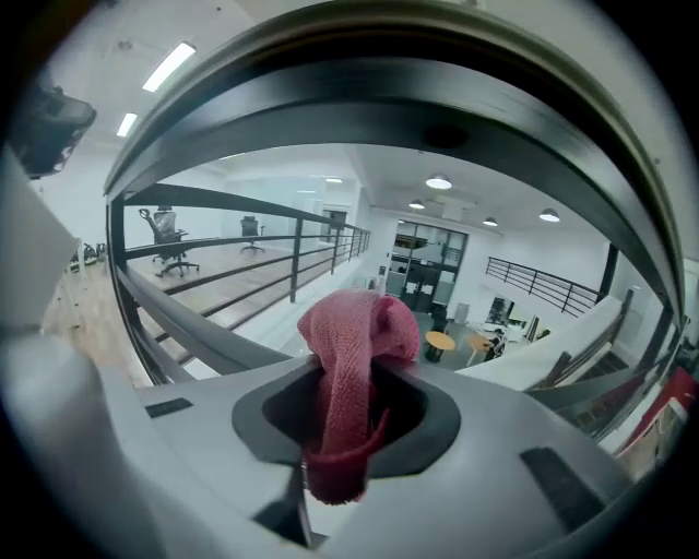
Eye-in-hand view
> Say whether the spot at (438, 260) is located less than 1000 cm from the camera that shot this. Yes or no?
yes
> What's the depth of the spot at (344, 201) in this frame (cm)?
768.4 cm, roughly.
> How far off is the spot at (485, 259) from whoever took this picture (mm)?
Around 6940 mm.
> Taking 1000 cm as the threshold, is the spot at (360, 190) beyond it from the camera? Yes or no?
no
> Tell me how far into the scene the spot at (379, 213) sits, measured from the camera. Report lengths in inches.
Estimated at 303.5 in.
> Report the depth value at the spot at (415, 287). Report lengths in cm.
843.9 cm.
